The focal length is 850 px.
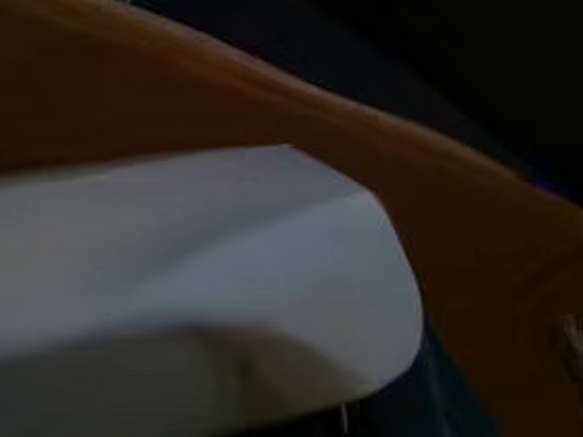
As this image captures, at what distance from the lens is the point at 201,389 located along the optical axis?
0.218ft

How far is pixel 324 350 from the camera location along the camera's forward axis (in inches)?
2.67

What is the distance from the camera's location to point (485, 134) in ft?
1.270

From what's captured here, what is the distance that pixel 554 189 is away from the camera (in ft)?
1.277

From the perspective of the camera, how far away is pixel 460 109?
38.5cm

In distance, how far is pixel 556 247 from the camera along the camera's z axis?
389 millimetres

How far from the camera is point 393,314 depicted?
0.074 meters
